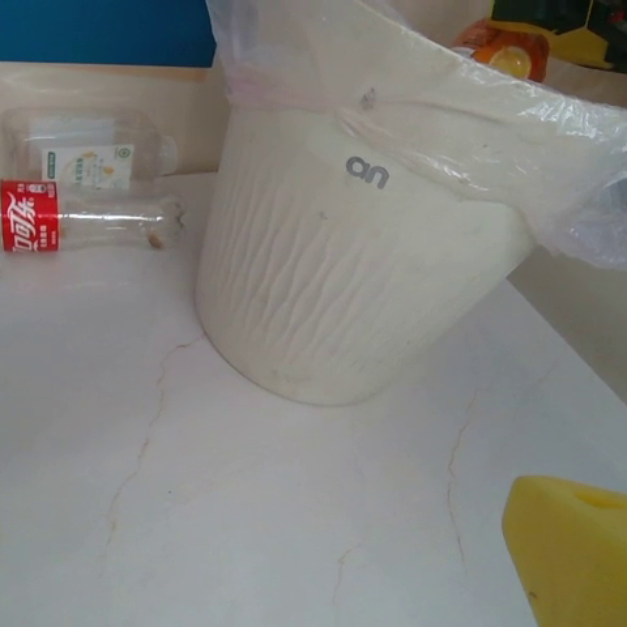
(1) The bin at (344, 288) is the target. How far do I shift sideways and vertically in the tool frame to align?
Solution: Right by 6.3 cm, then down by 5.6 cm.
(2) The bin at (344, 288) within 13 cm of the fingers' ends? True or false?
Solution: False.
